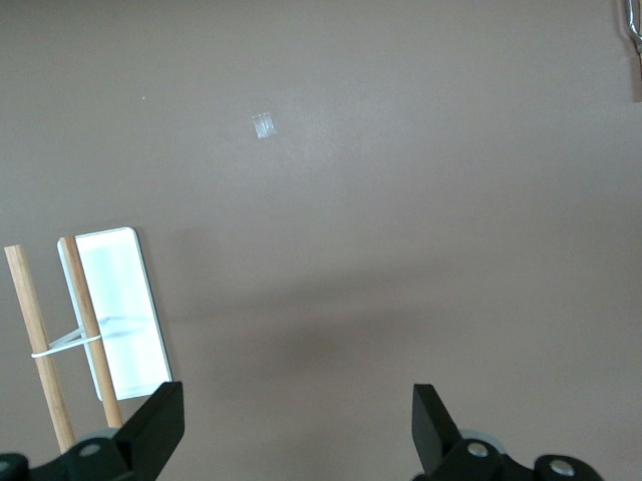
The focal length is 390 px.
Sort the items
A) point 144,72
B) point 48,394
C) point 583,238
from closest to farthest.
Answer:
1. point 48,394
2. point 144,72
3. point 583,238

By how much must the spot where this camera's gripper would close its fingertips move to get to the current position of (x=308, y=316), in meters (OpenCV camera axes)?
(-0.012, 0.039, 0.388)

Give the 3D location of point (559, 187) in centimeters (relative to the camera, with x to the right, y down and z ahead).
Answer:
(32.7, -7.9, 53.7)

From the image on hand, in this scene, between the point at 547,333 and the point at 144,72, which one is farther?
the point at 547,333

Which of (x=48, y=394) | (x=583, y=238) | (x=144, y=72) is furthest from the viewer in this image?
(x=583, y=238)

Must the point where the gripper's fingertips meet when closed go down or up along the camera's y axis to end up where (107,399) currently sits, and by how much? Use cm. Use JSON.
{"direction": "down", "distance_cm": 11.8}

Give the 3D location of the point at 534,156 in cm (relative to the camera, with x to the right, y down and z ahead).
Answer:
(28.9, -12.1, 53.1)

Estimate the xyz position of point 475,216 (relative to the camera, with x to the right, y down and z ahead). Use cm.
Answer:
(21.1, -3.9, 53.9)

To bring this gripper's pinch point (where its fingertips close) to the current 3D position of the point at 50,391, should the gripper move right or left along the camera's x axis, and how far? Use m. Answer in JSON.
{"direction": "left", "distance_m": 0.285}

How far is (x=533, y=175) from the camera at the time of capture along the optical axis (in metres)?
0.534

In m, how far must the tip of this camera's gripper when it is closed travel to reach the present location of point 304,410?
0.444

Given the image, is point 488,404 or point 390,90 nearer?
point 390,90

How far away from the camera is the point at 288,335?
0.555 m

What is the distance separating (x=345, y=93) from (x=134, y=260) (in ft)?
1.201

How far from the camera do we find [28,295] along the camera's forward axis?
40.6 centimetres

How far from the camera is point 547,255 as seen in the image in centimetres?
54.7

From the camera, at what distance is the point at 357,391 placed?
0.567 metres

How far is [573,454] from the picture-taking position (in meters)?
0.584

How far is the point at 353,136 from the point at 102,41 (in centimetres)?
35.1

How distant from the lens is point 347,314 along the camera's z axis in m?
0.553

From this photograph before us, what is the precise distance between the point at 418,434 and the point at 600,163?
55.6 cm

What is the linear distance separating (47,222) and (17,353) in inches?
7.67

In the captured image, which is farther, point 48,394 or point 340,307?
point 340,307

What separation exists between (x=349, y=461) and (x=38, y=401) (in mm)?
464

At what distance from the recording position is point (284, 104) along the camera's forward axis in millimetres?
518

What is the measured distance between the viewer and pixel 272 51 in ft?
1.671

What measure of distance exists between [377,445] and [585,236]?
42.7 centimetres
